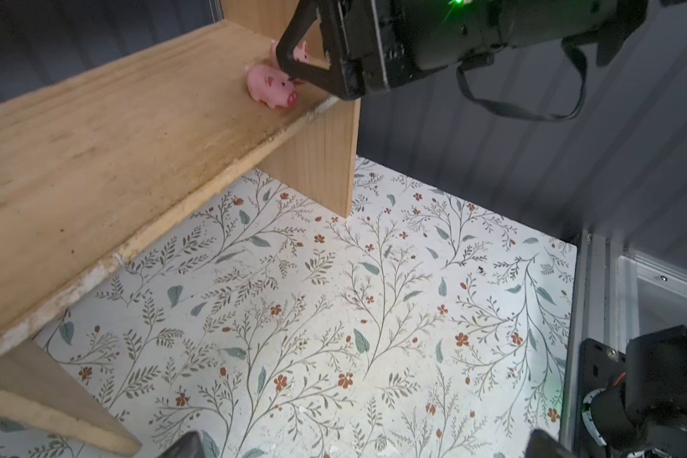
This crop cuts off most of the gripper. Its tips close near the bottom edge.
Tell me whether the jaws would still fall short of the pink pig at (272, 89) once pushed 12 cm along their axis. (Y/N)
Y.

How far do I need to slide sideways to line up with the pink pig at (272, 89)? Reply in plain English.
Around 7.9 cm left.

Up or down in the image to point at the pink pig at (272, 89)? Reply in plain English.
I'd say up.

